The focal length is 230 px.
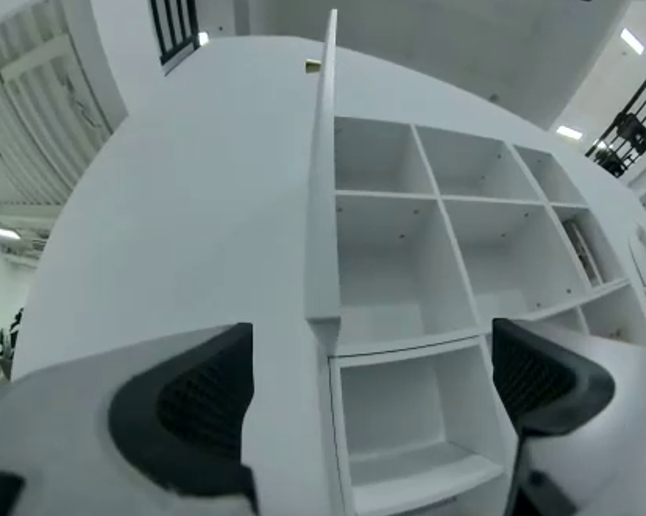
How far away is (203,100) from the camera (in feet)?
3.53

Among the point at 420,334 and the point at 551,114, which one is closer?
the point at 420,334

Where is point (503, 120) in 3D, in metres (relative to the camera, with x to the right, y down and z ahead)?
(1.271, -0.960, 1.176)

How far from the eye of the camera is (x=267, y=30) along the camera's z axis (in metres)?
3.27

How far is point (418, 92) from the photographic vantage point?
4.006 feet

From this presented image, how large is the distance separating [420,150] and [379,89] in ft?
3.10

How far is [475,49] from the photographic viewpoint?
2.83m

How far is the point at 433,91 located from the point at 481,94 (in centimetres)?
407.5

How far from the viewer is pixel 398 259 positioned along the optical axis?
70.4 cm

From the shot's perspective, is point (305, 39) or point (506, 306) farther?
point (305, 39)

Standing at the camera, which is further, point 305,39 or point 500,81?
point 500,81

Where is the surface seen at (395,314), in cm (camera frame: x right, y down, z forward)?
(19.4, 16.0, 63.4)

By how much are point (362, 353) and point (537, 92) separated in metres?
6.10

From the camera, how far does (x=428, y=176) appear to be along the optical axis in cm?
55.2

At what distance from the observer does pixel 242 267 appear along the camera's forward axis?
2.250 feet

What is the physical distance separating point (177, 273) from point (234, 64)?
59.86 inches

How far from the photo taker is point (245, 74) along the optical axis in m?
1.23
